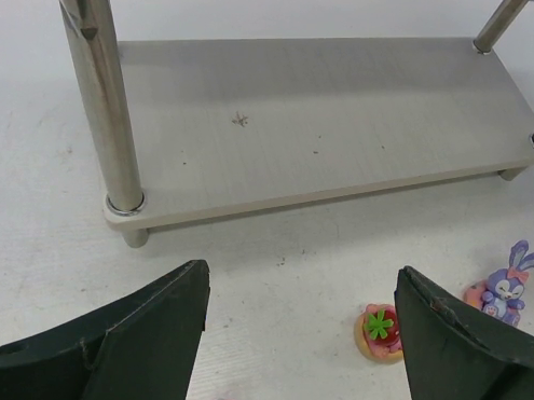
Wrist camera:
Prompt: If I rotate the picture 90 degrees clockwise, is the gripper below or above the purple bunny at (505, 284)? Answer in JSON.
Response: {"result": "above"}

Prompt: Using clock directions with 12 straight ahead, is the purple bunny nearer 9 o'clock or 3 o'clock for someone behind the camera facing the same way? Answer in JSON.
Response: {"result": "3 o'clock"}

